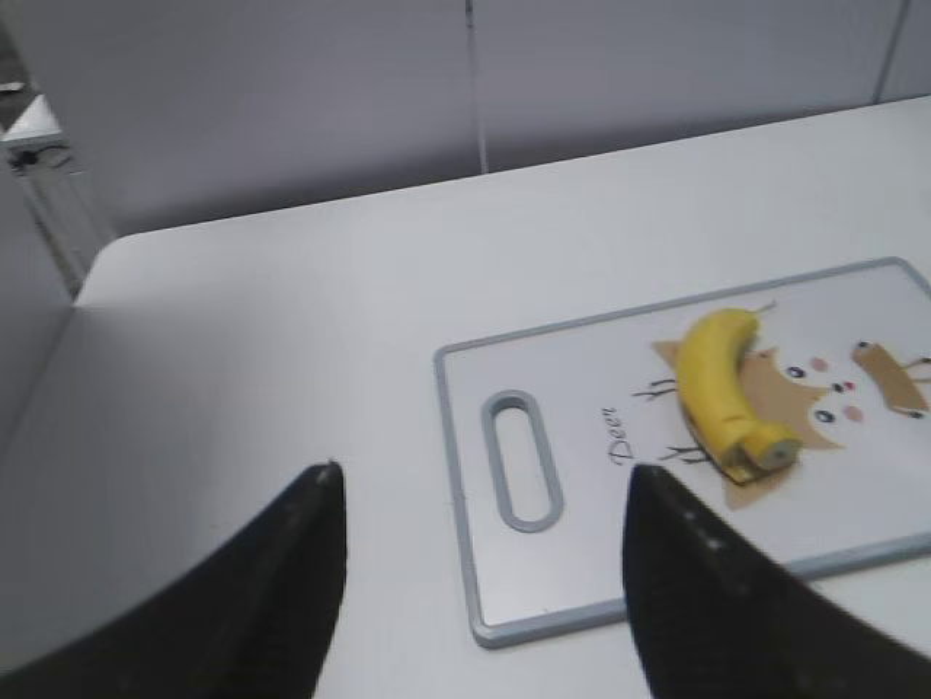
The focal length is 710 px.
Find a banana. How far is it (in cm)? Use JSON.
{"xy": [748, 447], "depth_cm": 42.0}
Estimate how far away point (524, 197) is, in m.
0.677
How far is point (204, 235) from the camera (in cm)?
68.3
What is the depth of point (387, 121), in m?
0.696
